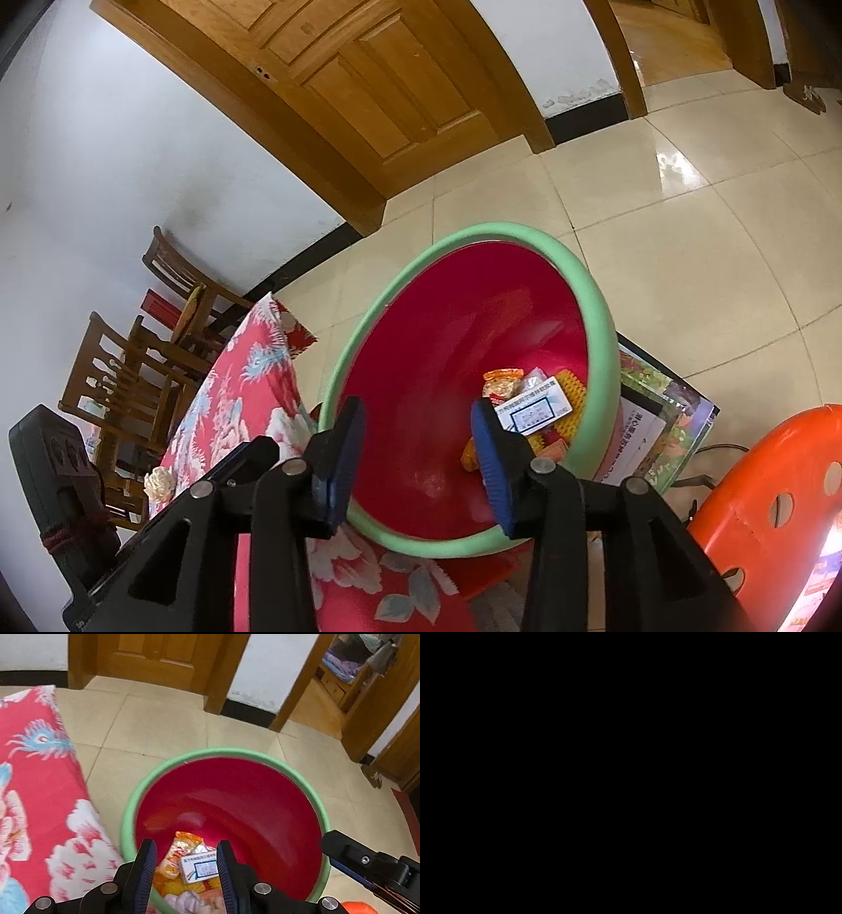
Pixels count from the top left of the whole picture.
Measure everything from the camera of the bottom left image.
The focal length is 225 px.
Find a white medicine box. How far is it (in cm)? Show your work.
Position in the image: (199, 868)
Endpoints: (195, 852), (201, 881)
Span in pixels = √((201 - 195)² + (881 - 852)²) = 30 px
Physical span ≈ 5.2 cm
Depth = focal length × physical span / span in pixels = 225 × 5.2 / 30 = 39.0 cm
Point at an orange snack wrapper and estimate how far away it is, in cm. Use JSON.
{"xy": [183, 848], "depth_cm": 40.7}
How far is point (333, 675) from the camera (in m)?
2.537
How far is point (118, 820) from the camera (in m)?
0.780
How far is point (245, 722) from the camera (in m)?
1.380
